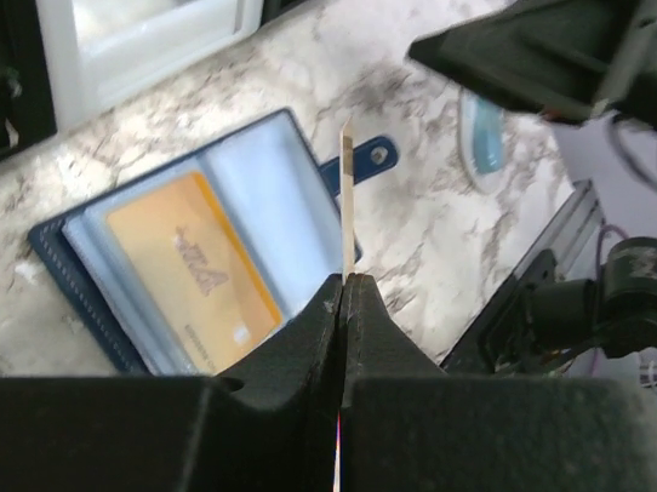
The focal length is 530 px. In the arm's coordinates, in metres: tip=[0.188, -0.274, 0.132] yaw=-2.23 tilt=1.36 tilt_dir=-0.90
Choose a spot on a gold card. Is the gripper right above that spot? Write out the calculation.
Gold card: pixel (172, 230)
Going straight down, the gripper lands at: (154, 329)
Gap right in the image ≈ 0.001 m
Gap up in the image ≈ 0.043 m
Image right, in the arm's axes = (cos(yaw), sin(yaw)) = (cos(-2.23), sin(-2.23)) = (-0.612, -0.790)
Image up, in the arm's axes = (-sin(yaw), cos(yaw)) = (0.790, -0.612)
Move = gap right × image right + gap up × image up = 0.001 × (-0.612, -0.790) + 0.043 × (0.790, -0.612) = (0.033, -0.027) m
New position = tip + move = (0.188, -0.274) + (0.033, -0.027) = (0.221, -0.301) m
Distance to move = √(0.033² + (-0.027)²) = 0.043 m
Lined up (within 0.02 m)? 0.043 ≥ 0.02, so no
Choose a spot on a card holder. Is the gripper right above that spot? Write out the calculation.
Card holder: pixel (240, 164)
Going straight down, the gripper lands at: (154, 329)
Gap right in the image ≈ 0.032 m
Gap up in the image ≈ 0.088 m
Image right, in the arm's axes = (cos(yaw), sin(yaw)) = (cos(-2.23), sin(-2.23)) = (-0.612, -0.790)
Image up, in the arm's axes = (-sin(yaw), cos(yaw)) = (0.790, -0.612)
Move = gap right × image right + gap up × image up = 0.032 × (-0.612, -0.790) + 0.088 × (0.790, -0.612) = (0.050, -0.079) m
New position = tip + move = (0.188, -0.274) + (0.050, -0.079) = (0.238, -0.353) m
Distance to move = √(0.050² + (-0.079)²) = 0.093 m
Lined up (within 0.02 m)? 0.093 ≥ 0.02, so no
